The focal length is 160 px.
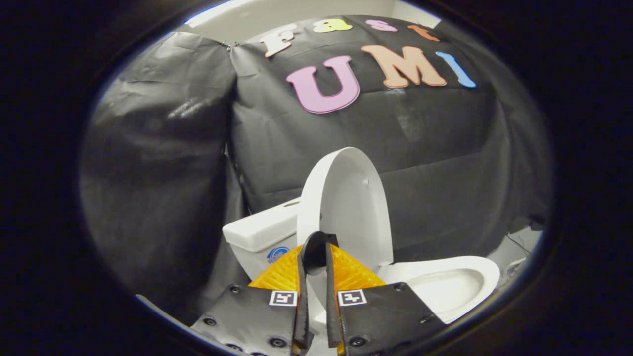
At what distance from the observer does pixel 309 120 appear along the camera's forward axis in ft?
1.972

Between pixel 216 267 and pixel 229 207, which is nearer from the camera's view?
pixel 216 267

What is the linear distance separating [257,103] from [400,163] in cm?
68.4

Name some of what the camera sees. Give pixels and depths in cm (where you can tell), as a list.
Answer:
- tank [261, 230]: 21.0 cm
- white toilet lid [346, 197]

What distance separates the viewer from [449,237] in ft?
1.689

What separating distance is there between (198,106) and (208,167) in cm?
28.9

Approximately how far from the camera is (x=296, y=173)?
0.633 meters

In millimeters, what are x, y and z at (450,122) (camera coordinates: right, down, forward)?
(519, -283, 444)

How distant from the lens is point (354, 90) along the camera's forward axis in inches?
20.67

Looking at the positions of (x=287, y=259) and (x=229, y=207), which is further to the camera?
(x=229, y=207)

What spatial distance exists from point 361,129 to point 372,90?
198mm

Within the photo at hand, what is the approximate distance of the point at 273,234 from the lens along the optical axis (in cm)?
22.0

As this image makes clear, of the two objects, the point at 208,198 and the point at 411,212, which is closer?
the point at 208,198

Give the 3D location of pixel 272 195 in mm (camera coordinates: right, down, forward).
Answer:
(-198, 51, 652)

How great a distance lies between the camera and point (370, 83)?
497mm

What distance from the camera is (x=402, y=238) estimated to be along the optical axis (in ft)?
1.855

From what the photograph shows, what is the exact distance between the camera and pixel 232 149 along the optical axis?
2.134 ft

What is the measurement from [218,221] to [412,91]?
89.8 cm
